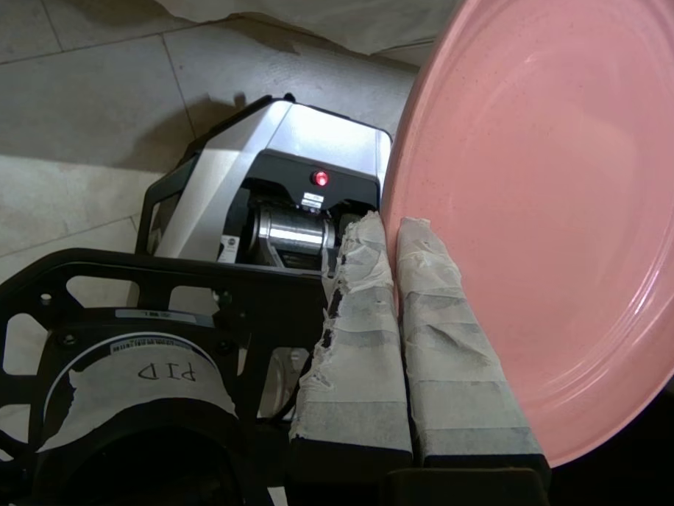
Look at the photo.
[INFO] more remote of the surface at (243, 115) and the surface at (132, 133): surface at (132, 133)
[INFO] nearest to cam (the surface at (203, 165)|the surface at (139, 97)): surface at (203, 165)
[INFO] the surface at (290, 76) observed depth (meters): 1.08
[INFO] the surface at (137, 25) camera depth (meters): 0.93
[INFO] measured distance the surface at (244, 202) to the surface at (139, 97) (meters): 0.33
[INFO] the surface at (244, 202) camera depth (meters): 0.89
